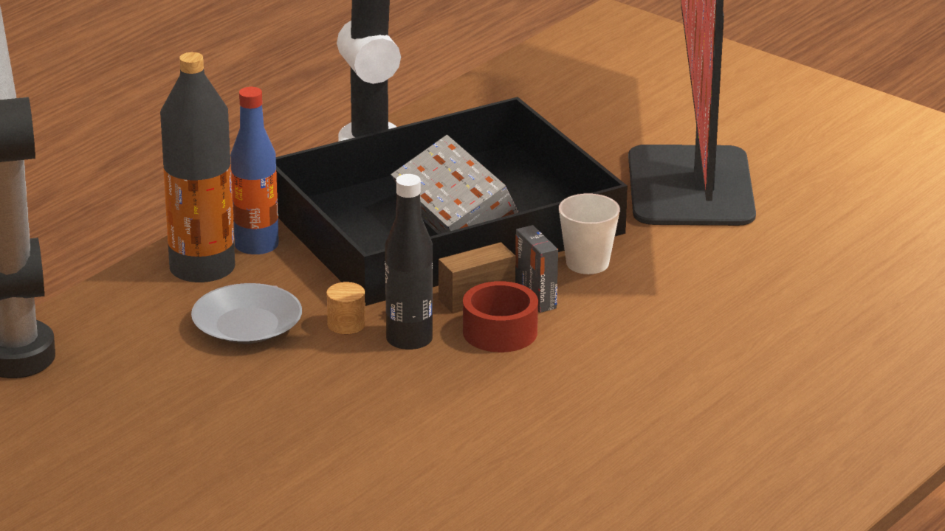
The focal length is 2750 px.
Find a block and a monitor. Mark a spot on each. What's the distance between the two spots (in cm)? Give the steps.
Block: at (473, 272), depth: about 356.4 cm
Monitor: at (678, 167), depth: about 390.6 cm
Difference in the image plane: about 32.7 cm
Depth difference = 390.6 - 356.4 = 34.2 cm
Straight-line distance = sqrt(difference in the image plane^2 + depth difference^2) = sqrt(32.7^2 + 34.2^2) = 47.3 cm
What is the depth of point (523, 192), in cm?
385.5
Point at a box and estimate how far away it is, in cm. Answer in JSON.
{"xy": [456, 188], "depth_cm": 370.6}
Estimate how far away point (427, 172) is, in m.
3.753
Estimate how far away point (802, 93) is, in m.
4.128
